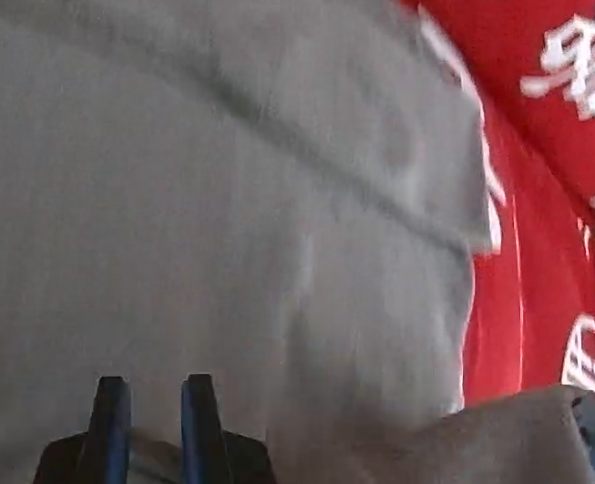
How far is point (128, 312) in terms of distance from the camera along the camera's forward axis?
23.8 cm

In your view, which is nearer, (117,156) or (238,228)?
(117,156)

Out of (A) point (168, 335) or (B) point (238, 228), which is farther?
(B) point (238, 228)

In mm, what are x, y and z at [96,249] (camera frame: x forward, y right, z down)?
(238, -88, 3)

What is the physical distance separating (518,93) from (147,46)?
0.478 m

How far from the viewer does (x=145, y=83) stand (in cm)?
27.5

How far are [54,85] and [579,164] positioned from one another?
2.397 ft

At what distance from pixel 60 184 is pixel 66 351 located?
7.4 centimetres

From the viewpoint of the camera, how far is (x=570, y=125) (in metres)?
0.656

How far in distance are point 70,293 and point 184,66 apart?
0.145 metres

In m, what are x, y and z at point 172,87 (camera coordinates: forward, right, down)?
(0.289, -0.065, -0.083)

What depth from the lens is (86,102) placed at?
0.247 metres

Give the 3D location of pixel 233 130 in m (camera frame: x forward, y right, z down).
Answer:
(0.318, -0.035, -0.064)

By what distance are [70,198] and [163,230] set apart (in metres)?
0.050

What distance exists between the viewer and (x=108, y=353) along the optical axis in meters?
0.223

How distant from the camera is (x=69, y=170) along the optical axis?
0.236 metres

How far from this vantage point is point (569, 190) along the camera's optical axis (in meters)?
0.812

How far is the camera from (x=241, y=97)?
32.3cm

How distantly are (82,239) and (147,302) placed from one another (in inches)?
1.61

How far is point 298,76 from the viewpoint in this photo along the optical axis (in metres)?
0.364
